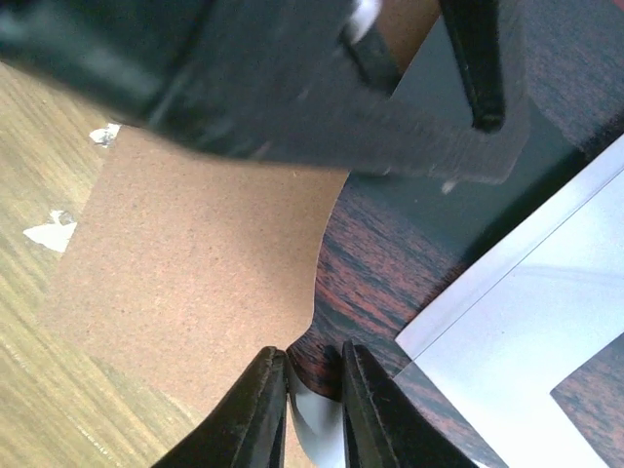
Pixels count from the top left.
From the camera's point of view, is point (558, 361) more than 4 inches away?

yes

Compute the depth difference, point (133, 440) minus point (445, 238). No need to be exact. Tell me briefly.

Roughly 1 inch farther from the camera.

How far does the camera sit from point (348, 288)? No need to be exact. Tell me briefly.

It's 5 inches away.

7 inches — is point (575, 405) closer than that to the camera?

yes

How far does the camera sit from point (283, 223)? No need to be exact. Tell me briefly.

That's 5 inches.

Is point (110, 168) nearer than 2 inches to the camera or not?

no

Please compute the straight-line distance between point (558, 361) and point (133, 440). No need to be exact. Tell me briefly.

About 6 inches.

